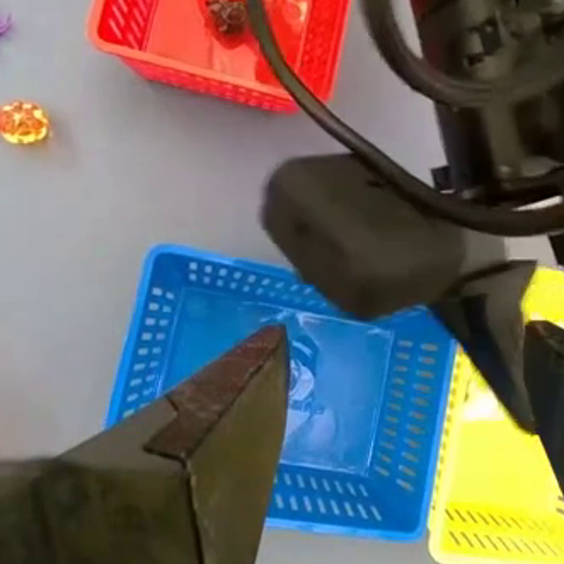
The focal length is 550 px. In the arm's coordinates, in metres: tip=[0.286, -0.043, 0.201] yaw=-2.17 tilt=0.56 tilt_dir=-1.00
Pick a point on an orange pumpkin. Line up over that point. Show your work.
Orange pumpkin: at (21, 123)
Where the gripper would land: (282, 349)
Gap right in the picture ~ -0.136 m
Gap up in the picture ~ 0.111 m
Picture right, in the arm's axes = (cos(yaw), sin(yaw)) = (cos(-2.17), sin(-2.17)) = (-0.564, -0.826)
Picture up, in the arm's axes = (-sin(yaw), cos(yaw)) = (0.826, -0.564)
Move = gap right * picture right + gap up * picture up = -0.136 * (-0.564, -0.826) + 0.111 * (0.826, -0.564) = (0.168, 0.050) m
Goal = tip + move = (0.286, -0.043) + (0.168, 0.050) = (0.454, 0.007) m
Length of the move = sqrt(0.168**2 + 0.050**2) = 0.175 m
Lined up before moving (within 0.02 m)? 0.175 >= 0.02, so no
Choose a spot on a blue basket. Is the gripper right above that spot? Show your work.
Blue basket: at (304, 382)
Where the gripper would land: (282, 349)
Gap right in the picture ~ 0.012 m
Gap up in the picture ~ -0.018 m
Picture right, in the arm's axes = (cos(yaw), sin(yaw)) = (cos(-2.17), sin(-2.17)) = (-0.564, -0.826)
Picture up, in the arm's axes = (-sin(yaw), cos(yaw)) = (0.826, -0.564)
Move = gap right * picture right + gap up * picture up = 0.012 * (-0.564, -0.826) + (-0.018) * (0.826, -0.564) = (-0.022, 0.000) m
Goal = tip + move = (0.286, -0.043) + (-0.022, 0.000) = (0.264, -0.043) m
Length of the move = sqrt((-0.022)**2 + 0.000**2) = 0.022 m
Lined up (within 0.02 m)? 0.022 >= 0.02, so no
